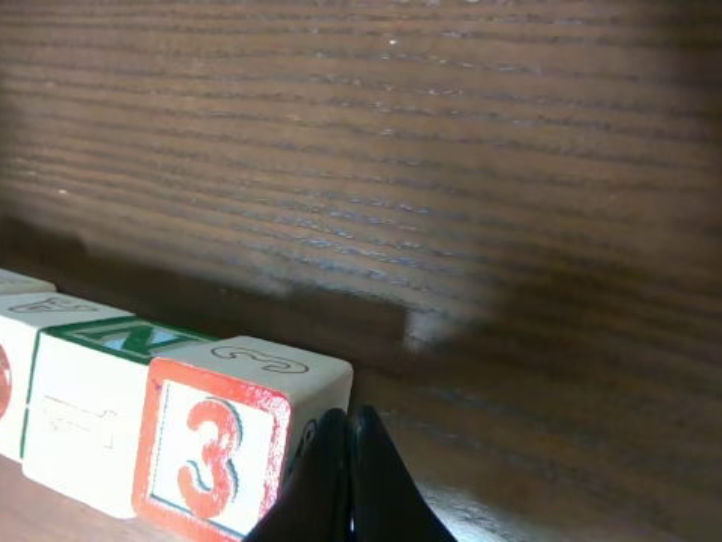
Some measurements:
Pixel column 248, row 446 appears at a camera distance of 79 mm.
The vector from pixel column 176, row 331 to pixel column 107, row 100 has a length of 70 mm.
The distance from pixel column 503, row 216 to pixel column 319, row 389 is 50 mm.
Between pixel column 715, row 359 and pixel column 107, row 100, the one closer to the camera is pixel column 715, row 359.
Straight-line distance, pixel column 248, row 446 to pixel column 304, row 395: 12 mm.
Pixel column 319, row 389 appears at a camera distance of 88 mm.
